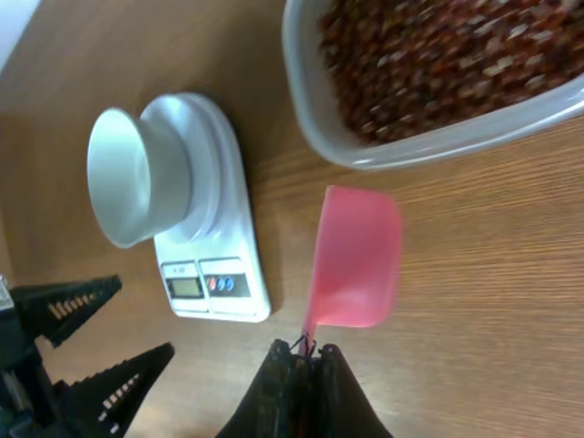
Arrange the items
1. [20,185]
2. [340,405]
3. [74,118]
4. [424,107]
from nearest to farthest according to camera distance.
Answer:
[340,405], [424,107], [74,118], [20,185]

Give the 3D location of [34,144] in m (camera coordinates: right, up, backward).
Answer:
(-0.481, 0.140, -0.761)

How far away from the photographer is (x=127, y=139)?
39.0 centimetres

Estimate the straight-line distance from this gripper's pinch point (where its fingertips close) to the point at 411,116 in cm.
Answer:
14.7

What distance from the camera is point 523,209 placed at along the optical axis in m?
0.214

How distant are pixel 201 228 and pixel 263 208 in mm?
59

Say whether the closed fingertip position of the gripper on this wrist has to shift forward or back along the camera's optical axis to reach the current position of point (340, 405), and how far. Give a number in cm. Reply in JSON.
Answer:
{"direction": "back", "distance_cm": 3.2}

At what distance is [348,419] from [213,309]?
0.358 metres

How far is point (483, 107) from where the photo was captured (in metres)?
0.177

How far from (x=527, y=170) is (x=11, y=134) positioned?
3.183 feet

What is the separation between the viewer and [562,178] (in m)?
0.200

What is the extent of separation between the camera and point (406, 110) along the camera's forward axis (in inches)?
7.87

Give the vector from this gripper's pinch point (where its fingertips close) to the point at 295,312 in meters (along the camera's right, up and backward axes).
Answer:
(-0.002, -0.046, -0.251)

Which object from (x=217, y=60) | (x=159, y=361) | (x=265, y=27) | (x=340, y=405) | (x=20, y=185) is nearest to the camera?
(x=340, y=405)

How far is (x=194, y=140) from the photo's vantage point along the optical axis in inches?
13.80

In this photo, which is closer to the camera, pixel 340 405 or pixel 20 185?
pixel 340 405

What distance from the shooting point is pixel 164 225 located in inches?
13.93

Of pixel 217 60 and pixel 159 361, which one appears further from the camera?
pixel 217 60

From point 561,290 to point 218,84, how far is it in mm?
326

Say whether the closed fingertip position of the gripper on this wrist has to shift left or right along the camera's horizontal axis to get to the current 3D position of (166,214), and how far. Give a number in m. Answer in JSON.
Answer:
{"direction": "left", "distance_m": 0.112}

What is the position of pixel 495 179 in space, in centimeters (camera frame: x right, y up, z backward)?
(11.9, 2.3, -22.2)

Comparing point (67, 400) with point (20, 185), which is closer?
point (67, 400)

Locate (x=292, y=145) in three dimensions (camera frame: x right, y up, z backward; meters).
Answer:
(0.001, 0.061, -0.326)

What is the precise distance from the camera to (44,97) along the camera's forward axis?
0.700 m

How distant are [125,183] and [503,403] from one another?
14.84 inches

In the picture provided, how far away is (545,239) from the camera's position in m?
0.208

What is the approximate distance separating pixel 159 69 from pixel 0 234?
0.792 meters
